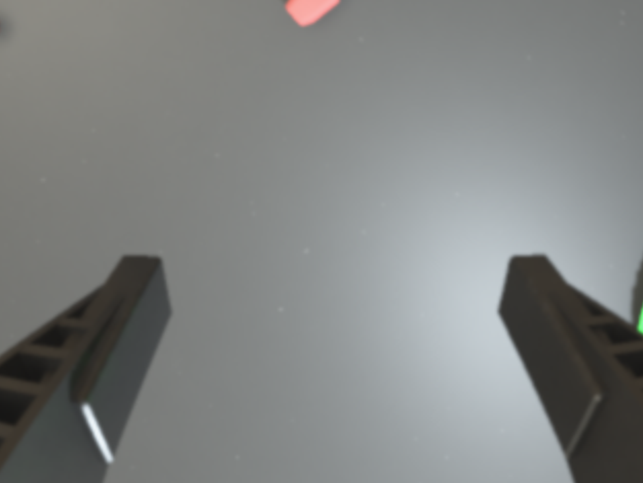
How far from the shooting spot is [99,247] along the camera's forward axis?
0.307m

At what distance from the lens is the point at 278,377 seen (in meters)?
0.361

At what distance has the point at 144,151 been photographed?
273 mm

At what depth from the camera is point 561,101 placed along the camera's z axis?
0.256 meters

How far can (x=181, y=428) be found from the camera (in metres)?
0.397

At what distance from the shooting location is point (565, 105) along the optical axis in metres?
0.257

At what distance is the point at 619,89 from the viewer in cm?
25.1

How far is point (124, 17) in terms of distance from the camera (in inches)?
9.20
